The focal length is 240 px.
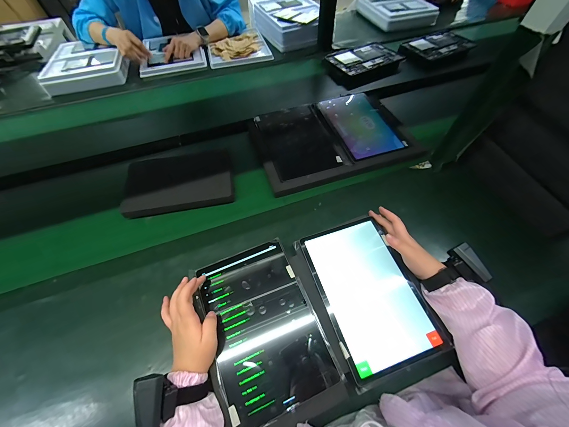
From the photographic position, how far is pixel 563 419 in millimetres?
241

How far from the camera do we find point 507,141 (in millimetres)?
537

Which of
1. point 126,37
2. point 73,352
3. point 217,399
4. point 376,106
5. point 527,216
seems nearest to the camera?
point 217,399

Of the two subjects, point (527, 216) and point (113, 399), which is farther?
point (527, 216)

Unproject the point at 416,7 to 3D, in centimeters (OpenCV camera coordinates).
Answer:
(58.8, -91.9, 106.7)

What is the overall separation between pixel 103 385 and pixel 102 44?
1172 millimetres

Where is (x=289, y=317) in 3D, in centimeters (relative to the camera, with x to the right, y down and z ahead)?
(0.8, 17.6, 40.5)

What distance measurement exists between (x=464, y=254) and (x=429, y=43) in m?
0.964

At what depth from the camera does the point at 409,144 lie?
2.129 ft

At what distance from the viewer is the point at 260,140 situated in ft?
2.239

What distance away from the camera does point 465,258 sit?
40.9cm

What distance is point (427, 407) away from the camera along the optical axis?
0.357 meters

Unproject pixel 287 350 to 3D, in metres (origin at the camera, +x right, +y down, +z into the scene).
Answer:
(0.005, 0.218, 0.380)

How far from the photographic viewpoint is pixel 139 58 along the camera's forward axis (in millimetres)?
873

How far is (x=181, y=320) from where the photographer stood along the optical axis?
358 mm

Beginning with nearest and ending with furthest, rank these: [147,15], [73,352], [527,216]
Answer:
[73,352] → [527,216] → [147,15]

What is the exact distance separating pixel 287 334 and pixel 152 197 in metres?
0.420

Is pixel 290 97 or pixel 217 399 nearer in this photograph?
pixel 217 399

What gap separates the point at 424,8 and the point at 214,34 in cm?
92.3

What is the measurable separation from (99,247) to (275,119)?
0.543 metres

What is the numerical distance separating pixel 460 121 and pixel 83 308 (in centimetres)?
82.0

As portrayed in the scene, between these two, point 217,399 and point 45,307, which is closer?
point 217,399

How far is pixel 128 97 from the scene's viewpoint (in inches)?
36.12
